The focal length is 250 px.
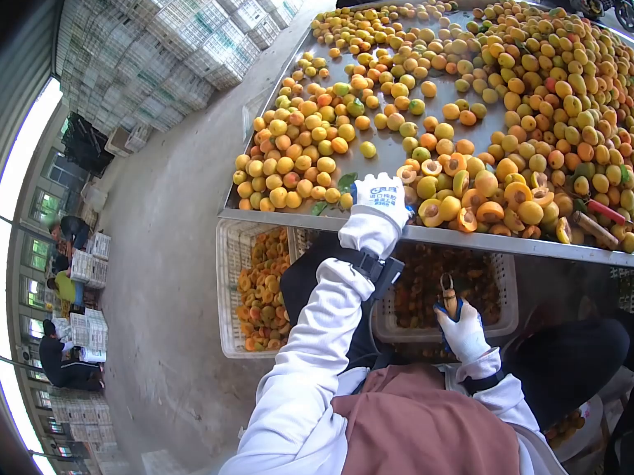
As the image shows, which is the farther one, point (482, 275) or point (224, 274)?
point (224, 274)

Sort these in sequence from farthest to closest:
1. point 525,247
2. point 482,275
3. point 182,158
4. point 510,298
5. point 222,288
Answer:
point 182,158 → point 222,288 → point 482,275 → point 510,298 → point 525,247

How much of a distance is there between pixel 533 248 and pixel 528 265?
41.5 centimetres

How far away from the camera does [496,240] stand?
0.334 m

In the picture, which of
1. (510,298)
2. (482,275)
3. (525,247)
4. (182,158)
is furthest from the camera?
(182,158)

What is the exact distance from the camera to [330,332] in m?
0.325

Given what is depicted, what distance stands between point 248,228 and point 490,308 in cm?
92.6

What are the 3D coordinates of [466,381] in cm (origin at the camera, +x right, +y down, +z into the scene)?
(24.7, 25.1, 32.3)

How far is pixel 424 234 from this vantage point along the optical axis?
1.343 ft

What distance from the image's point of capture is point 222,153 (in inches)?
61.02

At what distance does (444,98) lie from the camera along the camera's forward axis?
1.698ft

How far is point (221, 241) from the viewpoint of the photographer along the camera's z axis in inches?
36.75

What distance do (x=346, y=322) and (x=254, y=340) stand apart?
561 mm

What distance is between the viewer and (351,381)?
0.432 metres

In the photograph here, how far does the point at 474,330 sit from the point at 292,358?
29.3cm

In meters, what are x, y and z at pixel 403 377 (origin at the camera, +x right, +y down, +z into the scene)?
(0.149, 0.255, 0.388)

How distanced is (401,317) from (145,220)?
2214mm

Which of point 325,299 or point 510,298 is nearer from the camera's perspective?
point 325,299

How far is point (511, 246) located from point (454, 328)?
168mm

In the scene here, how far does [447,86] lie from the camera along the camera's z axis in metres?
0.513

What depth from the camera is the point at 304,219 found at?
1.746 feet

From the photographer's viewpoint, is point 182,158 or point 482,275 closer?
point 482,275

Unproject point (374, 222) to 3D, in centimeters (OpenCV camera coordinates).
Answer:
(8.2, -2.1, 35.6)
